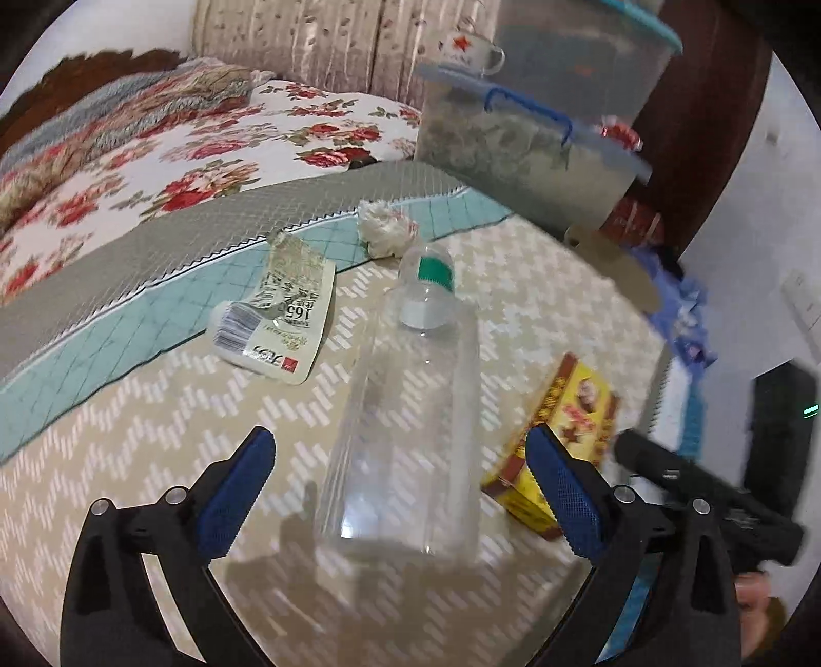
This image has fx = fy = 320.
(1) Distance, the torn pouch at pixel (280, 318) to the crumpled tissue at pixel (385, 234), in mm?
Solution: Around 111 mm, point to point.
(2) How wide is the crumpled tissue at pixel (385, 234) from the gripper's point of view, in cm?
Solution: Around 5 cm across.
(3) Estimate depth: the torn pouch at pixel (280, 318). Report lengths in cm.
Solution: The depth is 20 cm.
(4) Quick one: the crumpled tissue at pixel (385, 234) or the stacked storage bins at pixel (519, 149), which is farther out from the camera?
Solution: The stacked storage bins is farther.
